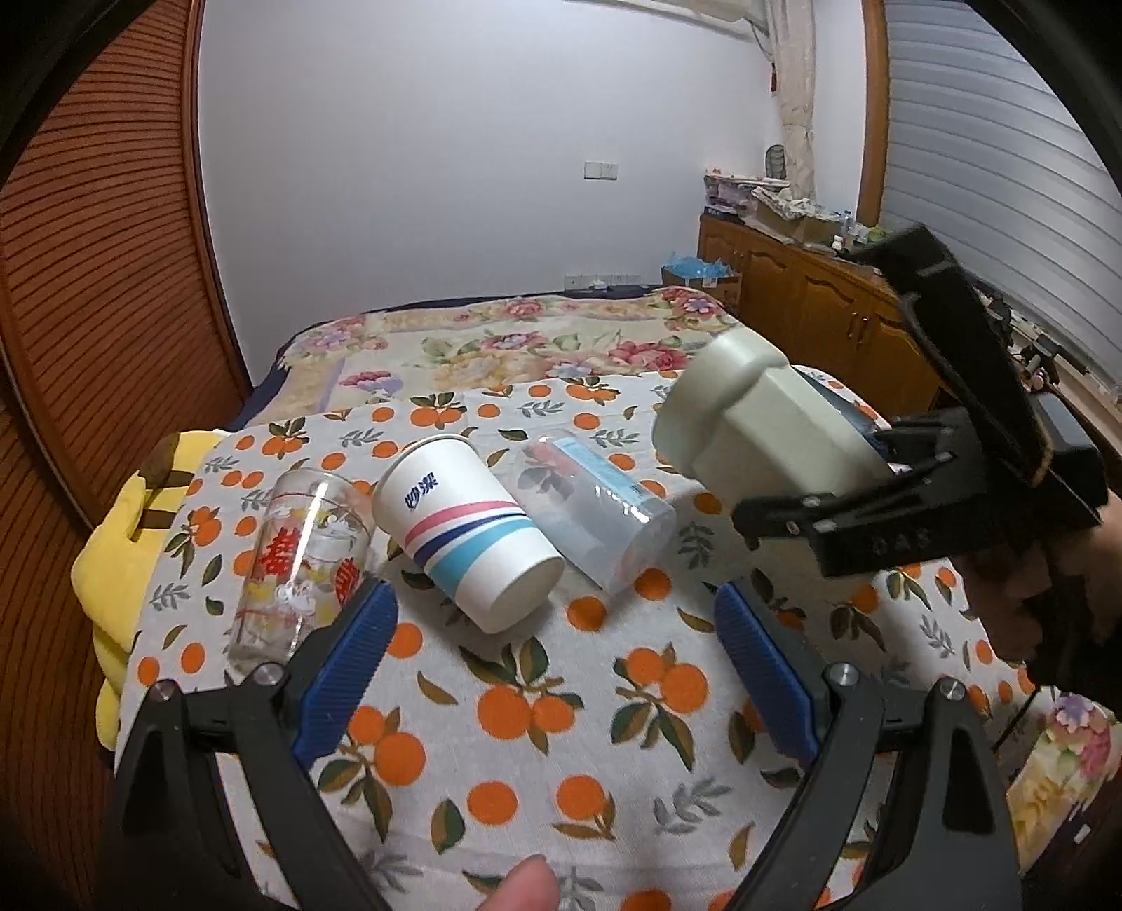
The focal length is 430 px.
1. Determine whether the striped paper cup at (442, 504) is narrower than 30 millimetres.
No.
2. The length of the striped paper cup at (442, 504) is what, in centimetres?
10.0 centimetres.
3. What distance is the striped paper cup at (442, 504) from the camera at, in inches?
7.5 inches.
